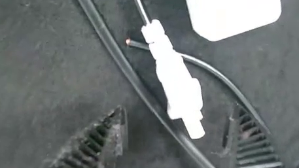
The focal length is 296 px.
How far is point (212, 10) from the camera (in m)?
0.105
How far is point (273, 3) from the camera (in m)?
0.107
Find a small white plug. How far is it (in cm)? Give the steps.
Pixel: (174, 83)
Edge pixels: (159, 21), (196, 139)
Apparent span = √((196 - 159)² + (139 - 21)²) = 124 px
Real span ≈ 5.5 cm
Depth = focal length · real span / apparent span = 296 · 5.5 / 124 = 13.1 cm
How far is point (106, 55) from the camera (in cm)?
13.1
